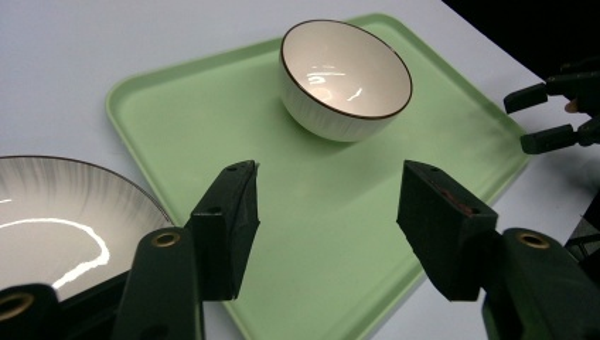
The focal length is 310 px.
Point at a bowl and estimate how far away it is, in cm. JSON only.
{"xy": [347, 67], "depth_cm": 30.0}
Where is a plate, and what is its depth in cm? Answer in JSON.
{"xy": [62, 213], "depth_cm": 19.2}
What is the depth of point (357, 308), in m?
0.217
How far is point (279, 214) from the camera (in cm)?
23.9
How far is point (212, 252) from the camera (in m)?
0.074
